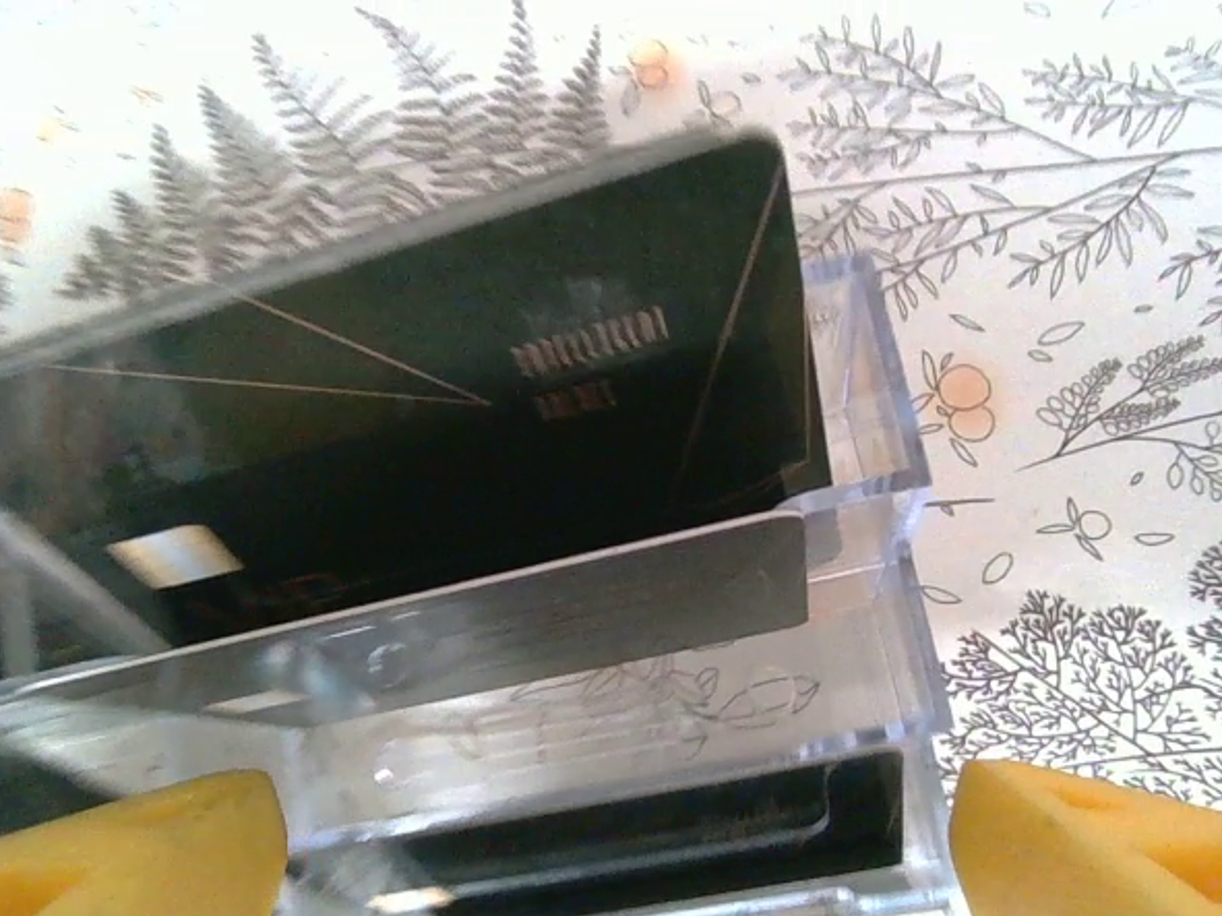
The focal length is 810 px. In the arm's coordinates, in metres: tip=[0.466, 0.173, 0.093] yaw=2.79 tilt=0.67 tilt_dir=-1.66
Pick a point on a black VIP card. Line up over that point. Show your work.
Black VIP card: at (563, 371)
Where the gripper would land: (689, 742)
Offset right in the image ≈ 0.000 m
Offset up in the image ≈ 0.043 m
Image right, in the arm's axes = (cos(yaw), sin(yaw)) = (cos(2.79), sin(2.79)) = (-0.939, 0.344)
Image up, in the arm's axes = (-sin(yaw), cos(yaw)) = (-0.344, -0.939)
Move = offset right × image right + offset up × image up = 0.000 × (-0.939, 0.344) + 0.043 × (-0.344, -0.939) = (-0.015, -0.040) m
New position = tip + move = (0.466, 0.173) + (-0.015, -0.040) = (0.451, 0.133) m
Distance to move = √((-0.015)² + (-0.040)²) = 0.043 m
Already lined up (within 0.02 m)? 0.043 ≥ 0.02, so no
